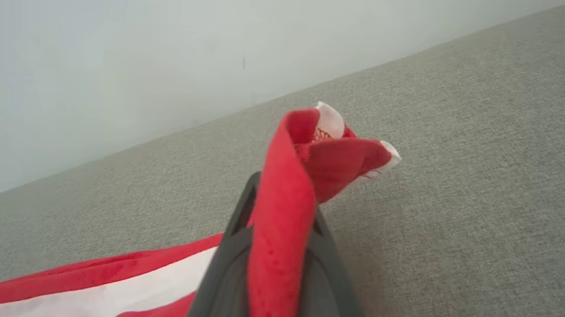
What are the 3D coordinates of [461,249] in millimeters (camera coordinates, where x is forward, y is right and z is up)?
(156, 78, -40)

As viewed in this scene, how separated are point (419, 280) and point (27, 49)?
1.958ft

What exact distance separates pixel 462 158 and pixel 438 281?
2.87 inches

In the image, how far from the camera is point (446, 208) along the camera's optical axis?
0.173 metres

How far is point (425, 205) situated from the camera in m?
0.179

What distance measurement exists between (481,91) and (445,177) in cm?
7.8

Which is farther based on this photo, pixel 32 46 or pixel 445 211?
pixel 32 46

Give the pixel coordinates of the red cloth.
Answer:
[279,233]

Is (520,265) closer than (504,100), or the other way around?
(520,265)

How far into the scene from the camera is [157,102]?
1.800 feet

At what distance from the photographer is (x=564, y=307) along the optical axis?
0.420ft

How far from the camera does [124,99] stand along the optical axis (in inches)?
21.82

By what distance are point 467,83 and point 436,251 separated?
0.424ft

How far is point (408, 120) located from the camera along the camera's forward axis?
0.763 feet

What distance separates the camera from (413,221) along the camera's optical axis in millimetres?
176

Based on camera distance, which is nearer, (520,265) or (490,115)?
(520,265)

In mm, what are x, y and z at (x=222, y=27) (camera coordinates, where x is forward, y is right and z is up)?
(476, -81, 178)

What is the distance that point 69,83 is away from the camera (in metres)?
0.548
